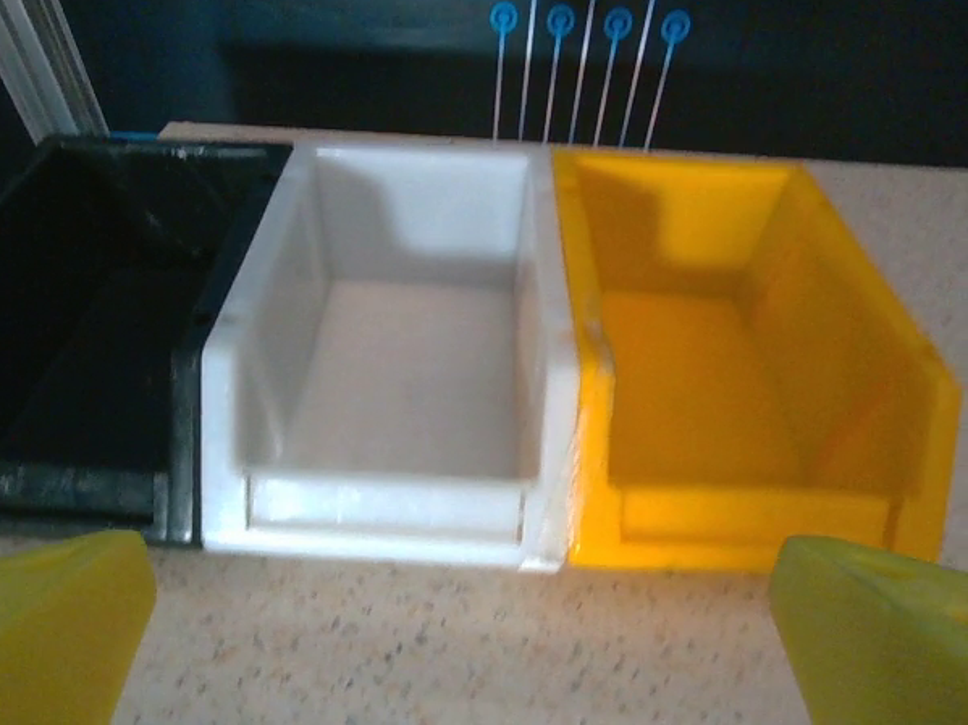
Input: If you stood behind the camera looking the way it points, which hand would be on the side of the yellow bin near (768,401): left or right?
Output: right
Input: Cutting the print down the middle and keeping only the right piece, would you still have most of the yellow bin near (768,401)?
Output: yes
